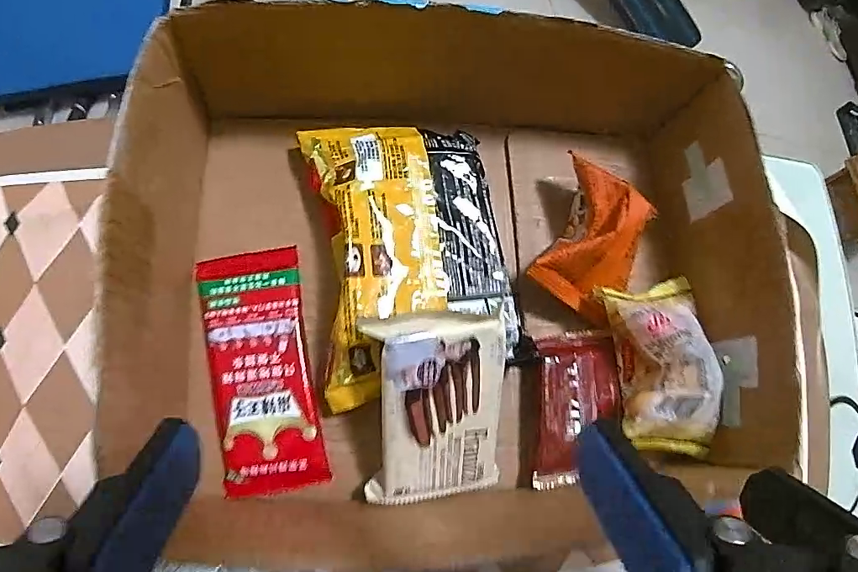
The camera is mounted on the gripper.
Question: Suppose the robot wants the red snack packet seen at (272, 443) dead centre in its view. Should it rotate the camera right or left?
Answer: left

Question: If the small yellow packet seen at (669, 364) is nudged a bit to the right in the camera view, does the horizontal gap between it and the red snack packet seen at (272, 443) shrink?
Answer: no

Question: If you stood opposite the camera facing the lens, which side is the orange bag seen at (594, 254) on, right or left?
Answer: left

